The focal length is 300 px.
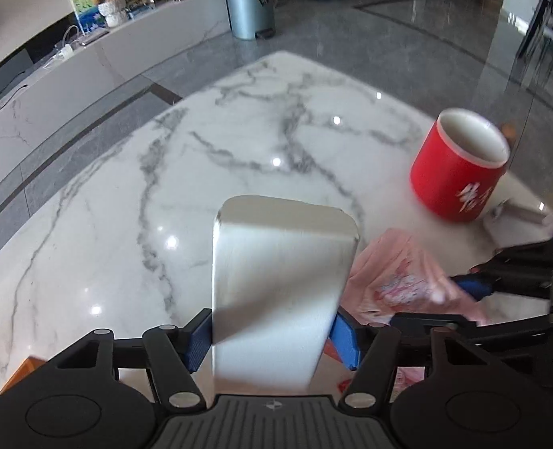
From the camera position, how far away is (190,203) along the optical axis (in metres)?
0.335

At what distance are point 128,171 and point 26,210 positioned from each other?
1001 mm

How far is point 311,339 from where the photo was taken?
0.379 feet

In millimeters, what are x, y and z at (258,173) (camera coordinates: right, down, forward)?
(-21, -60, 351)

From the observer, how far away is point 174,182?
0.354 metres

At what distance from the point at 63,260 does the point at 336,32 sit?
5.948 ft

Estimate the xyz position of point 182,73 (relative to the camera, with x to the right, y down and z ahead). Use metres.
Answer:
(-0.463, -0.758, 1.311)

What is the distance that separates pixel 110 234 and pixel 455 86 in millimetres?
1576

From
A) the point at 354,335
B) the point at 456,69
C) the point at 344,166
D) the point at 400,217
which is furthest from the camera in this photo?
the point at 456,69

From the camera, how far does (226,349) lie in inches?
4.74

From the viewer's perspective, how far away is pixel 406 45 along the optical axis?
4.697ft

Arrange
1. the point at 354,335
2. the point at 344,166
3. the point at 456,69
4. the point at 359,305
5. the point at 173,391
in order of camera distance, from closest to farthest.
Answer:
1. the point at 173,391
2. the point at 354,335
3. the point at 359,305
4. the point at 344,166
5. the point at 456,69

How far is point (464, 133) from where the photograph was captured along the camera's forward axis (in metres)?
0.275

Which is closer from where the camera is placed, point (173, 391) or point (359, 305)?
point (173, 391)

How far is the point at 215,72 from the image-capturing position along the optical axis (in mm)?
1282

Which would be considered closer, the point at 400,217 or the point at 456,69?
the point at 400,217

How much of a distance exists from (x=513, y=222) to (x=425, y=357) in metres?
0.314

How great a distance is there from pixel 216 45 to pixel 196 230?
1.560 m

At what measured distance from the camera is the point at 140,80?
1331 mm

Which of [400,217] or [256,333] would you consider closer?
[256,333]

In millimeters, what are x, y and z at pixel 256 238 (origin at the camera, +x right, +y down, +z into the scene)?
(-6, 5, 97)

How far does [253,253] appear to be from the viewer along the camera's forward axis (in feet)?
0.326

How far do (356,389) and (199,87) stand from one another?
1.372m
